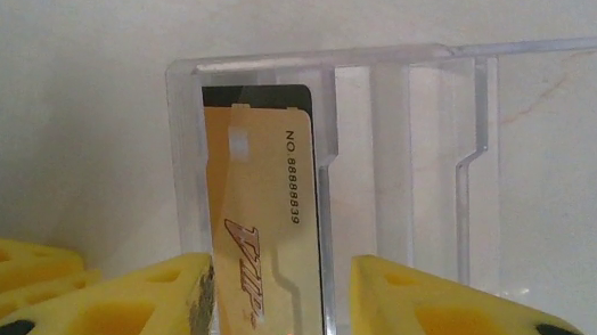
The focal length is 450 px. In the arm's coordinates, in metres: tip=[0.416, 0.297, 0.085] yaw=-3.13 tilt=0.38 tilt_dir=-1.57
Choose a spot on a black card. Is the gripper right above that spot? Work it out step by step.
Black card: pixel (255, 95)
Spot straight below the gripper: (281, 234)
Gap right in the image ≈ -0.007 m
Gap up in the image ≈ 0.036 m
Image right, in the arm's axes = (cos(yaw), sin(yaw)) = (cos(-3.13), sin(-3.13)) = (-1.000, -0.012)
Image up, in the arm's axes = (-sin(yaw), cos(yaw)) = (0.012, -1.000)
Move = gap right · image right + gap up · image up = -0.007 · (-1.000, -0.012) + 0.036 · (0.012, -1.000) = (0.007, -0.036) m
New position = tip + move = (0.416, 0.297) + (0.007, -0.036) = (0.423, 0.261) m
Distance to move = √(0.007² + (-0.036)²) = 0.037 m
Lined up (within 0.02 m)? 0.037 ≥ 0.02, so no
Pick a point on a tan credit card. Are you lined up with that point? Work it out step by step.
Tan credit card: pixel (255, 218)
Spot straight below the gripper: (281, 234)
Gap right in the image ≈ -0.007 m
Gap up in the image ≈ 0.002 m
Image right, in the arm's axes = (cos(yaw), sin(yaw)) = (cos(-3.13), sin(-3.13)) = (-1.000, -0.012)
Image up, in the arm's axes = (-sin(yaw), cos(yaw)) = (0.012, -1.000)
Move = gap right · image right + gap up · image up = -0.007 · (-1.000, -0.012) + 0.002 · (0.012, -1.000) = (0.007, -0.002) m
New position = tip + move = (0.416, 0.297) + (0.007, -0.002) = (0.423, 0.295) m
Distance to move = √(0.007² + (-0.002)²) = 0.007 m
Lined up (within 0.02 m)? 0.007 < 0.02, so yes
